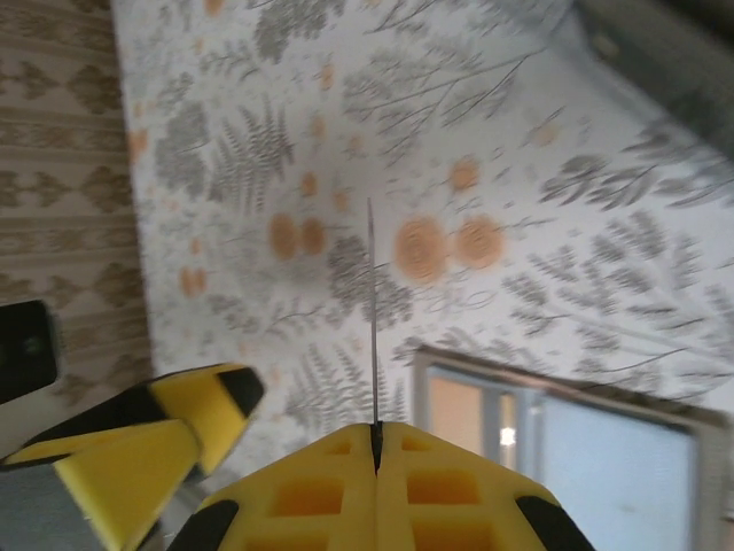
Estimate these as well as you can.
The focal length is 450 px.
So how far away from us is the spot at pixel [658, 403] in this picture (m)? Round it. 0.19
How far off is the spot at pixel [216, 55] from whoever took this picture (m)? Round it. 0.42
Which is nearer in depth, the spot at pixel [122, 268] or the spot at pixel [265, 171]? spot at pixel [265, 171]
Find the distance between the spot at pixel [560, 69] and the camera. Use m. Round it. 0.20
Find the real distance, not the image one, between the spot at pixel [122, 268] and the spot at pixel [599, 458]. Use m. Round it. 0.68
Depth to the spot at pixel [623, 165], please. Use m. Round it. 0.19
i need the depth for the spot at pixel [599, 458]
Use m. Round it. 0.20
